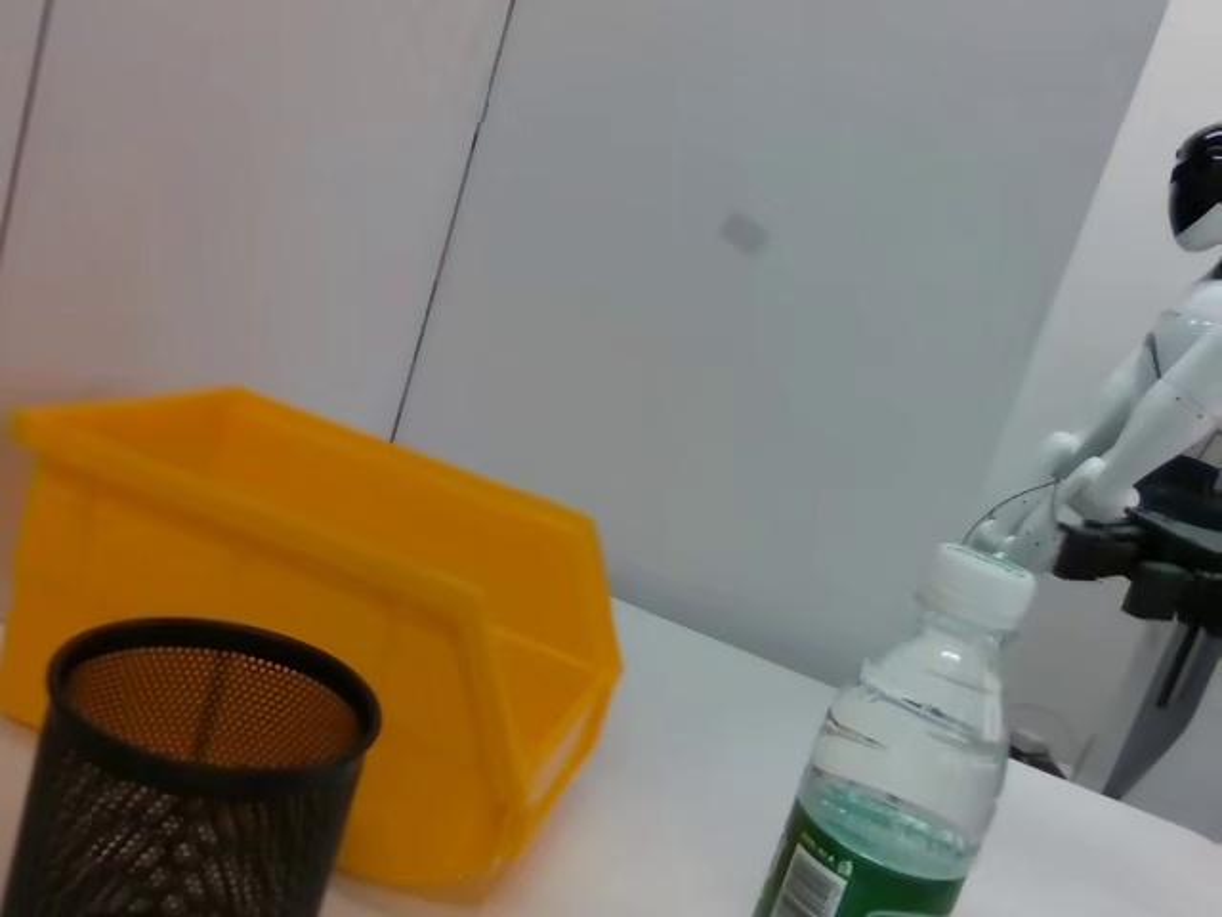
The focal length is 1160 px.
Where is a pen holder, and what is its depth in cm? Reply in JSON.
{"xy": [193, 782], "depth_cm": 26.4}
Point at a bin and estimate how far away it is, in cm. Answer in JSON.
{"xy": [325, 575], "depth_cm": 39.1}
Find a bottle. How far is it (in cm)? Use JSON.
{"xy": [900, 767], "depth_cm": 35.2}
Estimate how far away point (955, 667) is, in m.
0.36
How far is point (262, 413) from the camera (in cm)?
53.3
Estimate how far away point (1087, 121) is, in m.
0.72
